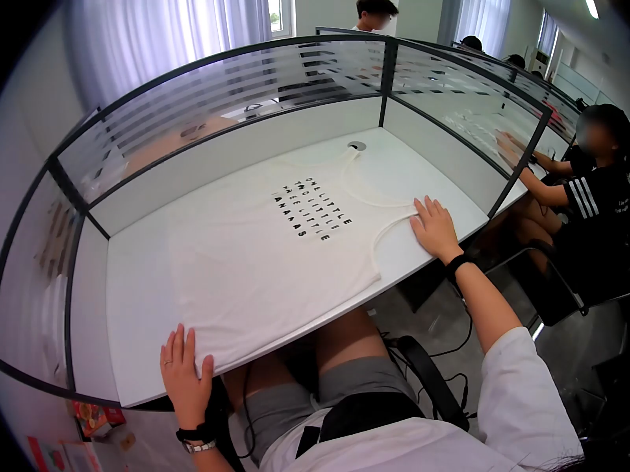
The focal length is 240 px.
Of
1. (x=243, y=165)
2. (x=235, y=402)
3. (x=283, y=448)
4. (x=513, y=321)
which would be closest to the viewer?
(x=513, y=321)

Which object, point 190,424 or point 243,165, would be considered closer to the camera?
point 190,424

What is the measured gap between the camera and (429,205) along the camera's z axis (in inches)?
20.93

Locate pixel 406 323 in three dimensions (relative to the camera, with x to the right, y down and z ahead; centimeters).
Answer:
(48.5, 46.8, 117.2)

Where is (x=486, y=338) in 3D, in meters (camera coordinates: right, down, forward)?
(0.258, 0.152, 0.275)

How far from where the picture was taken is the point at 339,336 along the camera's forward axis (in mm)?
569

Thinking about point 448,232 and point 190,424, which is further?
point 448,232

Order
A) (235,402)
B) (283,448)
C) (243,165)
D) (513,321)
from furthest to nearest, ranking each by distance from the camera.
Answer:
(243,165)
(235,402)
(283,448)
(513,321)

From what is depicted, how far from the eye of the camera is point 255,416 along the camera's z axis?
16.27 inches

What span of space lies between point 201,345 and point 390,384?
415 mm

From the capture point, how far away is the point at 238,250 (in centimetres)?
49.7

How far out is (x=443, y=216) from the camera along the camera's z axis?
50.8 cm

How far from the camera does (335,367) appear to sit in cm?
52.1

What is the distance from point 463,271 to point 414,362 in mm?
223

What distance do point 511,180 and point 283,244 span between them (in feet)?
1.836

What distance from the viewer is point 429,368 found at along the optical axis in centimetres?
41.1

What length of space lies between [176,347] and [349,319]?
417 mm

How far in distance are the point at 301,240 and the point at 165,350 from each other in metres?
0.358

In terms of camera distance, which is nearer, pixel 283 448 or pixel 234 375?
pixel 283 448

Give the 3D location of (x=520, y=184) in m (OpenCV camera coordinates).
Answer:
(0.738, -0.207, 0.630)

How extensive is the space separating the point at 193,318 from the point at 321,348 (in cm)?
32.4

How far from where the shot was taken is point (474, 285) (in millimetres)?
336

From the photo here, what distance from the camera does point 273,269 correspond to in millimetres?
463
